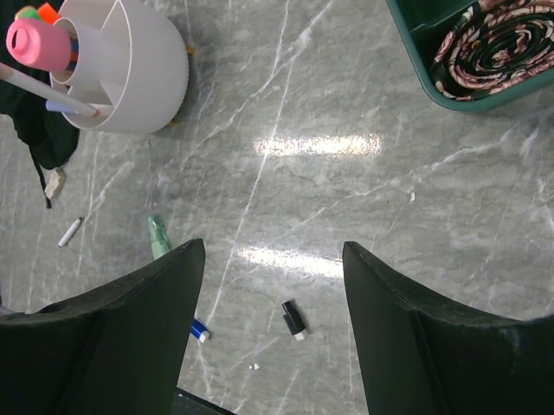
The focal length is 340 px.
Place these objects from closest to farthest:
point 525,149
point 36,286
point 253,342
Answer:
point 525,149 → point 253,342 → point 36,286

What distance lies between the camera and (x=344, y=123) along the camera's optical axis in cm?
32.0

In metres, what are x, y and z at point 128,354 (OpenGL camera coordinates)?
(-0.036, -0.035, -0.079)

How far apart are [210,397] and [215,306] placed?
0.126m

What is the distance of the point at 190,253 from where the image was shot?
128mm

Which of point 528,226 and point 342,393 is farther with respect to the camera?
point 342,393

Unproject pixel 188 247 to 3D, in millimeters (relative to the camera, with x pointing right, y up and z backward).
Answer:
(-36, -16, -130)

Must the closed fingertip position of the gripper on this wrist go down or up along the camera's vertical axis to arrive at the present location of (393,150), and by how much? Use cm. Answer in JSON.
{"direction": "up", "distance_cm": 6.7}

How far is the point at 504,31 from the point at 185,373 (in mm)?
502

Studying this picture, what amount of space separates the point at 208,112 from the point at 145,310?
0.345m

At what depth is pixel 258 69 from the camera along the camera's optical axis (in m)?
0.362

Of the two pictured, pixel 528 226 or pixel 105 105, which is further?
pixel 105 105

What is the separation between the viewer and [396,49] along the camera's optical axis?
0.957ft

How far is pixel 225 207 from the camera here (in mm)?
400

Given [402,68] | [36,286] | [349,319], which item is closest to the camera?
[402,68]

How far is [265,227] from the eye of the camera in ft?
1.227

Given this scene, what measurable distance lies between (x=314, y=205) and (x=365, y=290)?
23.7 centimetres

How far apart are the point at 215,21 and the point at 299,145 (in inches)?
7.13

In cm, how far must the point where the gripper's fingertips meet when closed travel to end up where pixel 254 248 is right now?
23.7

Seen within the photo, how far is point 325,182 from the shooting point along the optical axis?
0.334 meters

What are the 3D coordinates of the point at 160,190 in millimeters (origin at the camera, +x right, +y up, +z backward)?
(-164, 20, -454)

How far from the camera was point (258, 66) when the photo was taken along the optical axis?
36.2cm

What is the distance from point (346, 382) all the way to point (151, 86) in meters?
0.361

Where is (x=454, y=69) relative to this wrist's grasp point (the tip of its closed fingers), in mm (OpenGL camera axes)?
(118, 108, -72)

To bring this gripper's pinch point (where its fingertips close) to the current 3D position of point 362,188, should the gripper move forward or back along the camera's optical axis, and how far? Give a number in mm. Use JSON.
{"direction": "forward", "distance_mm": 168}

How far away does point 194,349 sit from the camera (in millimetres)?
446

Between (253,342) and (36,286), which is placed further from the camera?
(36,286)
